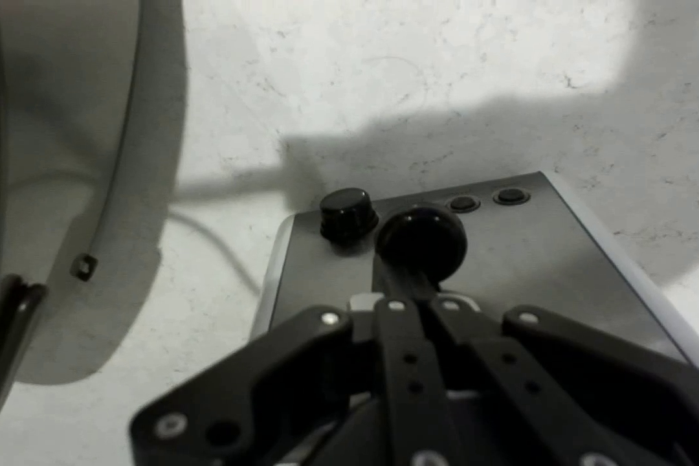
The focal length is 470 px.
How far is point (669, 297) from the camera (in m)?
0.303
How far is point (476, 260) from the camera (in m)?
0.193
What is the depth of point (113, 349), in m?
0.374
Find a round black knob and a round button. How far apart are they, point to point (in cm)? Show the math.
Round black knob: at (347, 212), depth: about 22.1 cm
Round button: at (512, 196), depth: about 22.3 cm
Gap across the image: about 7.8 cm
Depth gap = 22.3 - 22.1 = 0.2 cm
Distance = sqrt(gap across the image^2 + depth gap^2) = sqrt(7.8^2 + 0.2^2) = 7.8 cm
